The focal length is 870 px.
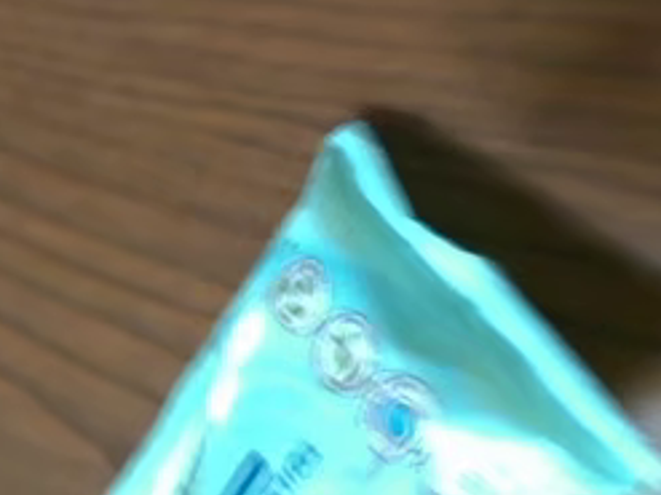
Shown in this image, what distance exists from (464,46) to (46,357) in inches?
5.44

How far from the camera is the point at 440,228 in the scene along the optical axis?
16.8 cm

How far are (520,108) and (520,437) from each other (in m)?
0.060

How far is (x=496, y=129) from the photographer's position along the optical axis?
0.161 meters

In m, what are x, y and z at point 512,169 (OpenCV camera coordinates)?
(0.034, -0.014, 0.160)

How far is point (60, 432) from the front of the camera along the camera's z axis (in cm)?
23.2

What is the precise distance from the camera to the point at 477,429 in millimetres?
137

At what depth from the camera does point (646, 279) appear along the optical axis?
0.149m

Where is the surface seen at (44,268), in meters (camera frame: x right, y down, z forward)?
(-0.074, 0.006, 0.229)

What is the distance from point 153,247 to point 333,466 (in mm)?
81

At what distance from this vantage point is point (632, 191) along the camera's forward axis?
0.488 feet

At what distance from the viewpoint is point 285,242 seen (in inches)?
6.44

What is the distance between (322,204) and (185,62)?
0.192 ft

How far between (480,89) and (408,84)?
0.015 metres

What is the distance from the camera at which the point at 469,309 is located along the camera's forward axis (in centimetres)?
14.2

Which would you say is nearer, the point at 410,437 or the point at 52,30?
the point at 410,437

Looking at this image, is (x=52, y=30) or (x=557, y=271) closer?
(x=557, y=271)

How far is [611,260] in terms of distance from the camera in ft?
0.497

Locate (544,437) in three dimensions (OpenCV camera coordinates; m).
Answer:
(0.034, 0.030, 0.133)

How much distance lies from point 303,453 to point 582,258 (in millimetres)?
61
